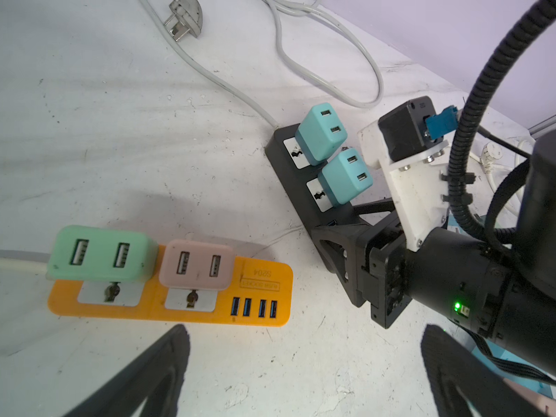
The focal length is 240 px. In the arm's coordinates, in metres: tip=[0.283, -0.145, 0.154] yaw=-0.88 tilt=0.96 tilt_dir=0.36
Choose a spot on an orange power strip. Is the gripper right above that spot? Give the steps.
Orange power strip: at (262, 280)
Going straight down, the gripper lands at: (242, 329)
Gap right in the picture ≈ 0.007 m
Gap up in the picture ≈ 0.035 m
Picture right, in the arm's axes = (cos(yaw), sin(yaw)) = (cos(-0.88), sin(-0.88)) = (0.637, -0.771)
Picture up, in the arm's axes = (-sin(yaw), cos(yaw)) = (0.771, 0.637)
Move = gap right * picture right + gap up * picture up = 0.007 * (0.637, -0.771) + 0.035 * (0.771, 0.637) = (0.031, 0.017) m
New position = tip + move = (0.283, -0.145) + (0.031, 0.017) = (0.314, -0.128) m
Distance to move = sqrt(0.031^2 + 0.017^2) = 0.035 m
Lined up (within 0.02 m)? 0.035 >= 0.02, so no
